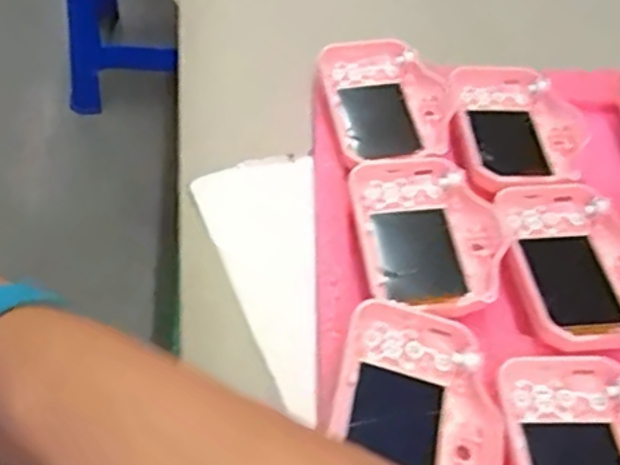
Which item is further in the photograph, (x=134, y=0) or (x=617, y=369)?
(x=134, y=0)

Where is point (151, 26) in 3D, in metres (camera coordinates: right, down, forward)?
(-0.327, -0.426, 1.616)

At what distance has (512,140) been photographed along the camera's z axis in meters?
0.41

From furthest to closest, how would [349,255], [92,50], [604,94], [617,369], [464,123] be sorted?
1. [92,50]
2. [604,94]
3. [464,123]
4. [349,255]
5. [617,369]

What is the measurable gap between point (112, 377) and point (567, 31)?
0.42 metres

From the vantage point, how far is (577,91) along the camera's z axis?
436mm

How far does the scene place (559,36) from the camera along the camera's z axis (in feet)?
1.70

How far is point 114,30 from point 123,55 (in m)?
0.27

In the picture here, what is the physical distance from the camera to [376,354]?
0.993ft

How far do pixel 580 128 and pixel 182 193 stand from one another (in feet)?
0.65

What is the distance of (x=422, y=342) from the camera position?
0.31 m

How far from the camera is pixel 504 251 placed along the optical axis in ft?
1.09

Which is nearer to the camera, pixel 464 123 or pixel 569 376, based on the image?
pixel 569 376

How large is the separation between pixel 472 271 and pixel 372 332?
0.06 metres

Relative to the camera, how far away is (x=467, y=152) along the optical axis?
373 mm

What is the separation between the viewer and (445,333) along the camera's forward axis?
0.31 meters

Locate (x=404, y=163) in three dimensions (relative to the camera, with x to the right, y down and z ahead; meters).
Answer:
(0.044, -0.032, 0.369)

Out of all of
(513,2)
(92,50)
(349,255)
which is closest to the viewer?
(349,255)

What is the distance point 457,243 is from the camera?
350 mm

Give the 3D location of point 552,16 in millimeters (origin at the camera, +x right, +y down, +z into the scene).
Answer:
(160, -142, 520)

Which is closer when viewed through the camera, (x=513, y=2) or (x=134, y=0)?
(x=513, y=2)

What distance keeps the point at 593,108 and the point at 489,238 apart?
5.22 inches

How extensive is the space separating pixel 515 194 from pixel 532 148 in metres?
0.05
